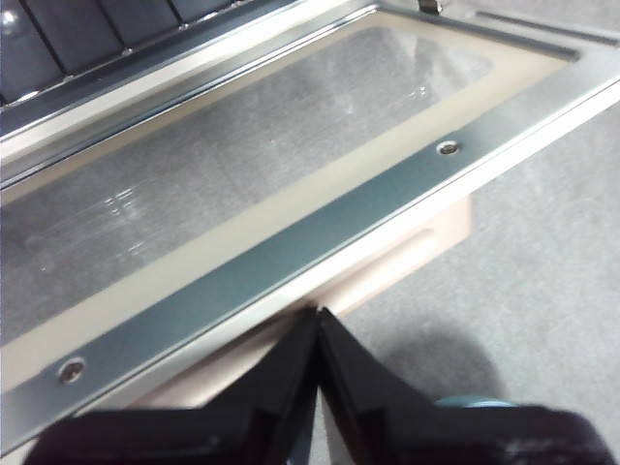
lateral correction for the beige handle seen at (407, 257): Right by 2.8 cm
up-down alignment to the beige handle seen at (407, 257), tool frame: Up by 1.4 cm
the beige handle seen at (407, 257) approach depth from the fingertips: 2.5 cm
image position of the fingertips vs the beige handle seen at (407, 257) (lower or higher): Lower
